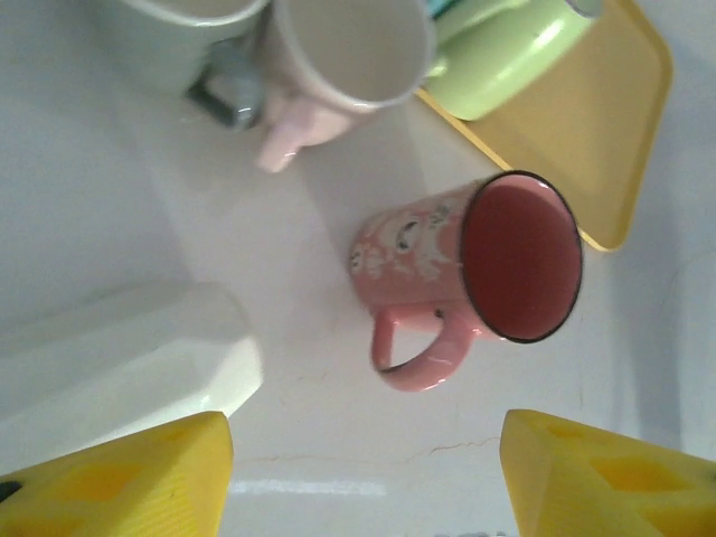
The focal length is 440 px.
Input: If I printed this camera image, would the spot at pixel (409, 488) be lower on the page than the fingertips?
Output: Yes.
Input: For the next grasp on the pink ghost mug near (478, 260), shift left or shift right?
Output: Right.
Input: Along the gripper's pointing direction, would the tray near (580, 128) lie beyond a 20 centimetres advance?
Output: Yes.
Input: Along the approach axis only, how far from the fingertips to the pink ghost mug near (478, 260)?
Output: 17.3 centimetres.
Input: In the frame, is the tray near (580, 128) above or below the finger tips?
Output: Above.
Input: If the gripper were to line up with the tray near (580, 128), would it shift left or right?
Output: Right.
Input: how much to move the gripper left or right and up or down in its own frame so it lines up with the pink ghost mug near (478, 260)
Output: Right by 6.9 centimetres, down by 3.9 centimetres.
